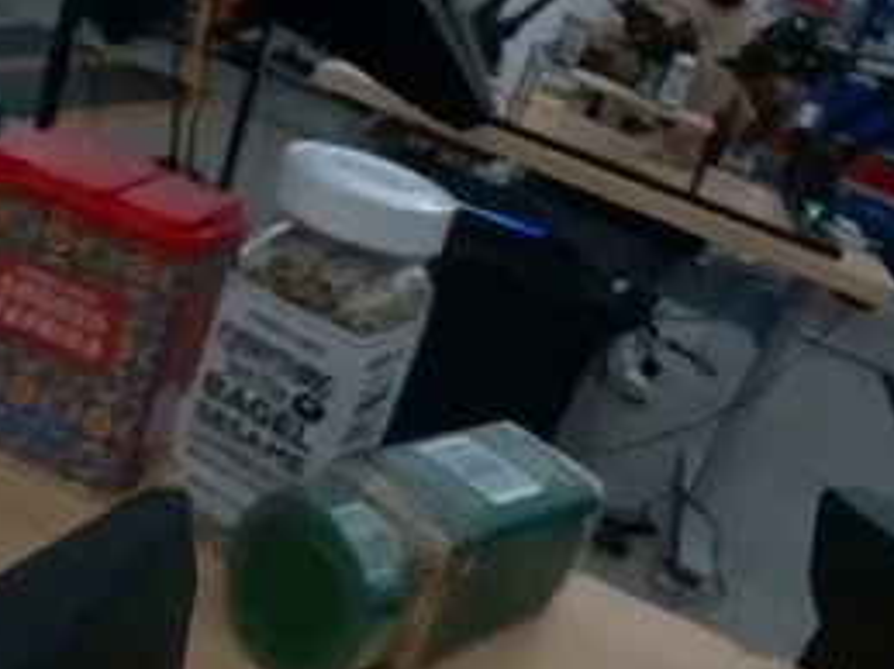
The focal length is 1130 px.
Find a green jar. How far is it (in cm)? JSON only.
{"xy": [405, 556], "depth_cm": 25.6}
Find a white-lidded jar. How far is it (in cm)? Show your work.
Location: (329, 287)
Endpoints: (220, 312), (400, 381)
Size in the image = √((400 - 220)² + (381 - 312)²) = 193 px
True size ≈ 4.9 cm
Distance = focal length × true size / size in the image = 1130 × 4.9 / 193 = 28.7 cm
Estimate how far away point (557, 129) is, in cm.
232.3
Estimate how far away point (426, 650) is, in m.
0.273
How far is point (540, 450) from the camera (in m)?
0.322
